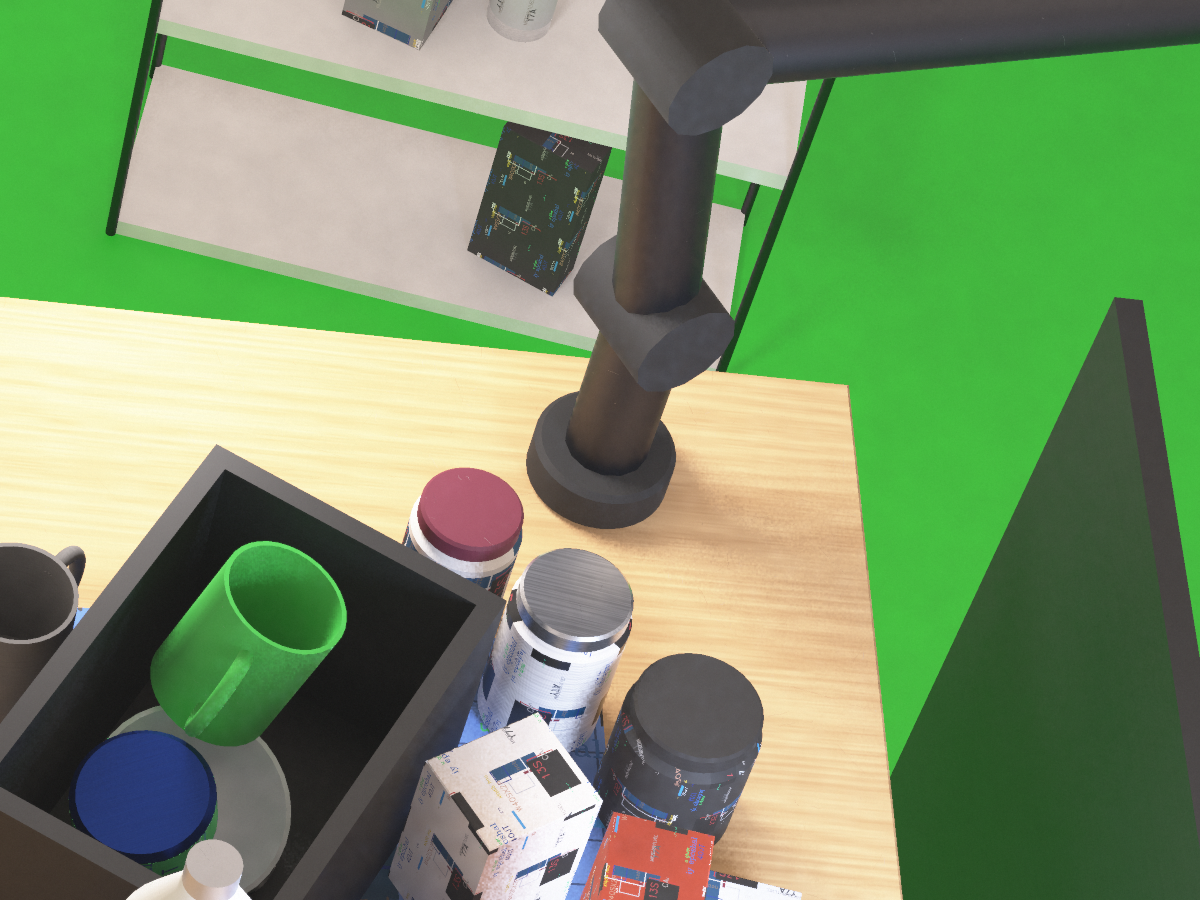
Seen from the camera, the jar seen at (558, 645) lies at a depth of 2.74 m.
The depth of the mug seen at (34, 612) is 2.77 m.
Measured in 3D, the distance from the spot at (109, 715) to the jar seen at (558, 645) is 0.28 m.
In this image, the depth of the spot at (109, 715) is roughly 2.75 m.
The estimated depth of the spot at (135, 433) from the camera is 2.93 m.
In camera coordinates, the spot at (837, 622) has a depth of 2.96 m.
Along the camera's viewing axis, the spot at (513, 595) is 2.77 m out.
